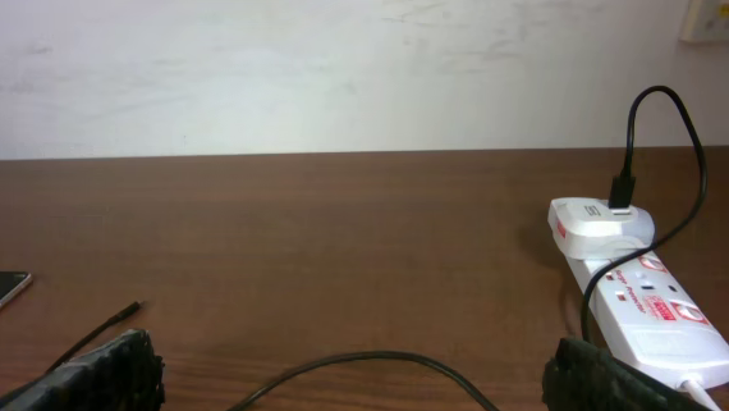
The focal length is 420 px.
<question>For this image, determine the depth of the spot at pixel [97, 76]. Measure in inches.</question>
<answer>I'd estimate 24.0 in.</answer>
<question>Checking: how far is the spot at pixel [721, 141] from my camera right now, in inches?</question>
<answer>Estimated at 22.9 in.</answer>
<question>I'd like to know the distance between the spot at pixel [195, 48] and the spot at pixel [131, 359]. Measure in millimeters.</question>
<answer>Best guess: 587 mm.</answer>
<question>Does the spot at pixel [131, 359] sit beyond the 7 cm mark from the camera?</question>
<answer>Yes.</answer>
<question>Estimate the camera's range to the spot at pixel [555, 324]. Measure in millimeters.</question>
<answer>Somewhere near 320 mm.</answer>
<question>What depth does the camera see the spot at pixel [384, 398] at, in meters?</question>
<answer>The depth is 0.273 m.</answer>
